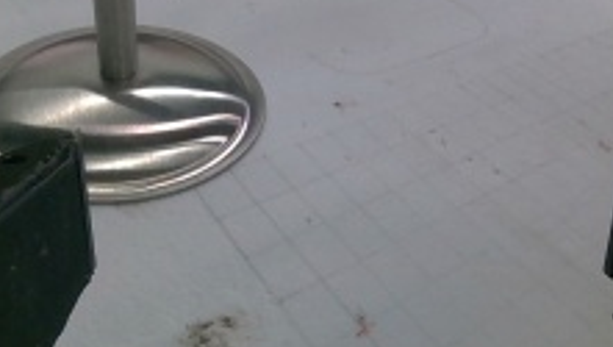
I'd like the distance from the camera to the point at (x=176, y=26). (Unit: mm) Just the number.
=> 373
How far away from the viewer does the point at (x=289, y=187) sit? (Unit: mm) Just the number.
=> 279
Which is nearer to the camera, would you say: the point at (x=586, y=251) or the point at (x=278, y=4)?
=> point at (x=586, y=251)
For this image, determine the depth of the point at (x=464, y=287). (Unit: mm) Just the number.
=> 249
Depth of the point at (x=6, y=334) from the viewer? (Unit: mm) Just the number.
=> 74
